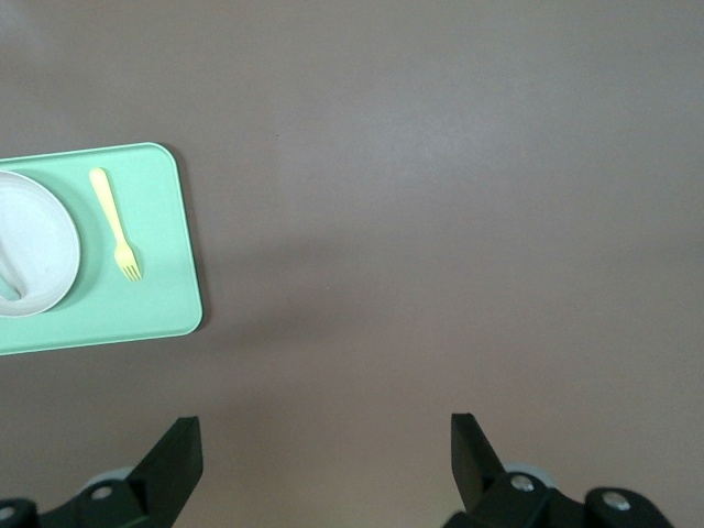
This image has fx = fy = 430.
[INFO] the plate at (33, 248) distance to camera: 58.1 centimeters.
[INFO] the point at (208, 57) distance to camera: 54.2 centimeters.
[INFO] the point at (215, 512) distance to camera: 66.0 centimeters.
[INFO] the point at (481, 405) distance to camera: 63.0 centimeters.
[INFO] the point at (75, 205) distance to camera: 57.3 centimeters.
[INFO] the point at (59, 101) distance to camera: 55.1 centimeters.
[INFO] the point at (375, 472) range from camera: 64.9 centimeters.
